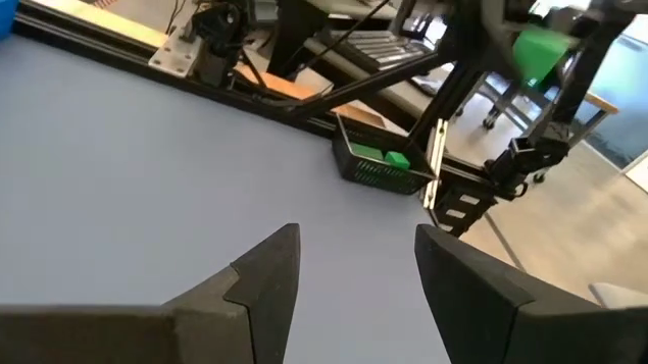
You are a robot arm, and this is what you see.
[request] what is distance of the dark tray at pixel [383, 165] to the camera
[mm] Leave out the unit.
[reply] 472
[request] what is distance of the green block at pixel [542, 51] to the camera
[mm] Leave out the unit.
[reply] 254
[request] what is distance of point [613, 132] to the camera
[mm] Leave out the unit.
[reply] 3631
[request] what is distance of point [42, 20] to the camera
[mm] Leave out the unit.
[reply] 422
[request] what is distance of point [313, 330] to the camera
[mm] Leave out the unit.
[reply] 285
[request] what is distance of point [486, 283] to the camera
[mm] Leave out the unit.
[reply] 66
